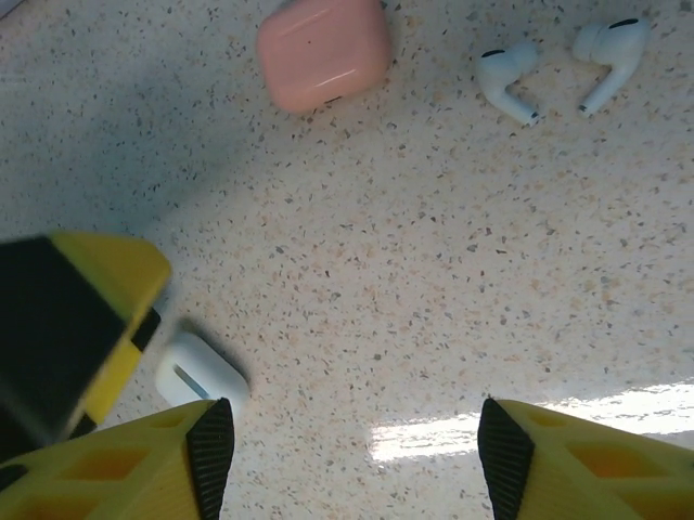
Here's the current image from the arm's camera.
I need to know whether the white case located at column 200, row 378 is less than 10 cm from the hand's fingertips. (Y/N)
N
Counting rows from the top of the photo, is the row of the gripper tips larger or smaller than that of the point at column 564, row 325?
larger
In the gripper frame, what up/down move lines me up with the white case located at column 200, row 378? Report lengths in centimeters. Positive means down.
10
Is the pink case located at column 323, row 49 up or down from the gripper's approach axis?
up
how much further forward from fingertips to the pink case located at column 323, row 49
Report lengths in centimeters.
13
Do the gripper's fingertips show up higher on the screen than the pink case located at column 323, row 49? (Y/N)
N
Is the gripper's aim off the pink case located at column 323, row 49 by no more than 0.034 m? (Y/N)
N
